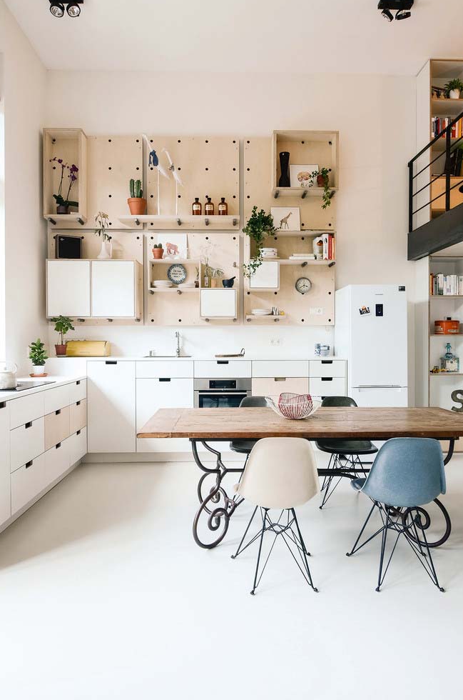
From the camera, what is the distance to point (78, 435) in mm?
4077

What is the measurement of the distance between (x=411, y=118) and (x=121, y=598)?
214 inches

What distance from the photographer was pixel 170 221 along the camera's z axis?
15.8ft

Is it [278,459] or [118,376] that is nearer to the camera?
[278,459]

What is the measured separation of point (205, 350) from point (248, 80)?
3.05 m

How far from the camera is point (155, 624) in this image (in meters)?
1.89

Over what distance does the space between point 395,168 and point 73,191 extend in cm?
360

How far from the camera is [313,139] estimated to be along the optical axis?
4826 mm

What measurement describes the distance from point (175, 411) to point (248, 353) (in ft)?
6.52

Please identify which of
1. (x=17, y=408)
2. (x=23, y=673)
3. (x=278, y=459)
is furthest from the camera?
(x=17, y=408)

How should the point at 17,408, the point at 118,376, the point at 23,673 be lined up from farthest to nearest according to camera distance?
the point at 118,376 → the point at 17,408 → the point at 23,673

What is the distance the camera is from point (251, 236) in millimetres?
4616

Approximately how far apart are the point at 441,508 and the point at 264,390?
202 cm

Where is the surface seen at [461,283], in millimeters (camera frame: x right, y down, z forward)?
(2456, -713, 4663)

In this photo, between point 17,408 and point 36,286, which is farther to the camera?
point 36,286

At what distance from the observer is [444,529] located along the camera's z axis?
2876 millimetres

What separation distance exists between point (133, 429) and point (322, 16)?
4286mm

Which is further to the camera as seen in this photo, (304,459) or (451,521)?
(451,521)

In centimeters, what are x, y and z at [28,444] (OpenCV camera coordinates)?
(-143, 67, 307)

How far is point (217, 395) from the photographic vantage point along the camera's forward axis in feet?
14.4

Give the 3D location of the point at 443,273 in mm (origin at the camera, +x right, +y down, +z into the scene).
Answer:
(2385, -863, 4909)

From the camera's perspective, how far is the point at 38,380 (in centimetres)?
377

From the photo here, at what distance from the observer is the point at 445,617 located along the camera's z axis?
6.38ft
